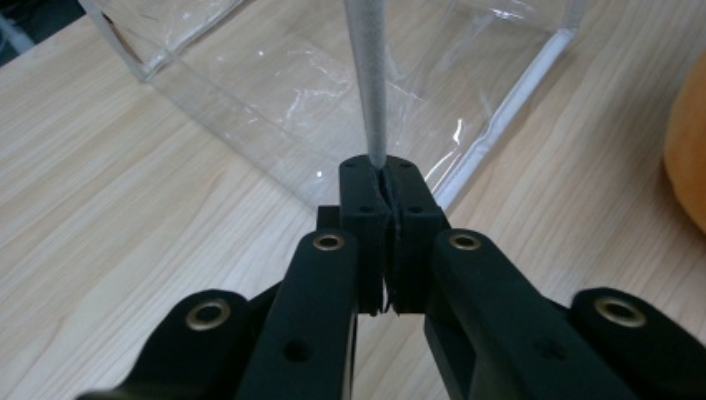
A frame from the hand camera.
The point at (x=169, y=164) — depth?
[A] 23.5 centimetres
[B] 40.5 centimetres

A

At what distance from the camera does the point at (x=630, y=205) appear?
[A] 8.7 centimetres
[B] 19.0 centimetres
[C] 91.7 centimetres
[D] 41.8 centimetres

B

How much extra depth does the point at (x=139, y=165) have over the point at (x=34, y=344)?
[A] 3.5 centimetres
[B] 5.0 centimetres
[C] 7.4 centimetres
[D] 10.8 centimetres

B

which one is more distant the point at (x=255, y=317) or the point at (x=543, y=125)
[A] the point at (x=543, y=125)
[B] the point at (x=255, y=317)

A

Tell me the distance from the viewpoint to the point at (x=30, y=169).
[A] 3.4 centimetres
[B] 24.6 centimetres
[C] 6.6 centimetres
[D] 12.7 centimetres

B

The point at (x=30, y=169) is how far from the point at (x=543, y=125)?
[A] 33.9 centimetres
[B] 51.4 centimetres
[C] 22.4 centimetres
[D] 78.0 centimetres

A

